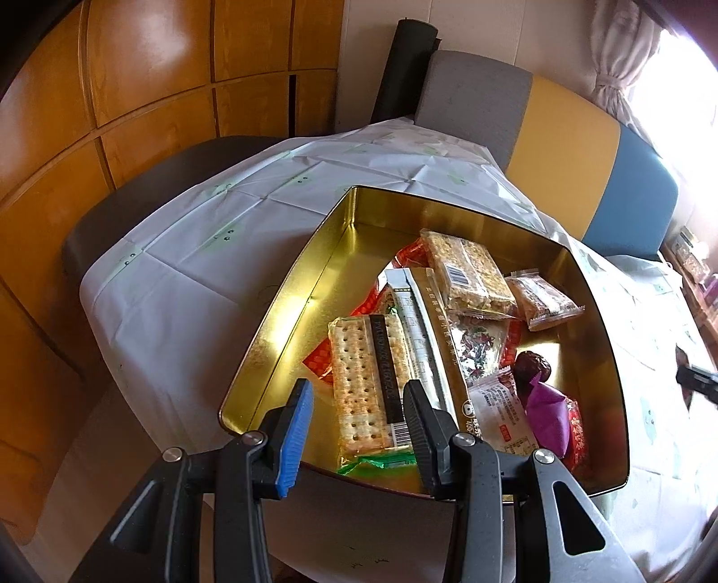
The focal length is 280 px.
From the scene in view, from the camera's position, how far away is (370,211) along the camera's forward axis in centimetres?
30.2

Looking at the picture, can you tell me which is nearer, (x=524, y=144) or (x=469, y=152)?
(x=469, y=152)

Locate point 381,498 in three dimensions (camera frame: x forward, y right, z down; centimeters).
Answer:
(14.5, 1.6, 11.6)

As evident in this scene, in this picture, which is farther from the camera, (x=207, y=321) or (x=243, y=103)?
(x=243, y=103)

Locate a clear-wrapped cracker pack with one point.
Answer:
[366,381]

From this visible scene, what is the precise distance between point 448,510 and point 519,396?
97 millimetres

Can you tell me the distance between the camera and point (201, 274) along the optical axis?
0.252m

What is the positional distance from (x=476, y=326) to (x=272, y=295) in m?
0.184

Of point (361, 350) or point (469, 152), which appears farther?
point (469, 152)

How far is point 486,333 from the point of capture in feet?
0.723

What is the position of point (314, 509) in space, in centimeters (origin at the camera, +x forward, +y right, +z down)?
(13.8, -2.6, 12.2)

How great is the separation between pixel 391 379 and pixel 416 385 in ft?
0.164

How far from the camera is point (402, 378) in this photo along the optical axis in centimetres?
15.8

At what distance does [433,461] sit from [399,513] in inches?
4.20

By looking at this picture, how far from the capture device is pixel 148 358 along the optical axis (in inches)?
7.35

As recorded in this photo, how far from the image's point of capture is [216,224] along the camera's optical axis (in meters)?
0.309

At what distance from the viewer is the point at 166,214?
0.326 metres

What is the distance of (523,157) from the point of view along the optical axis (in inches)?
27.83
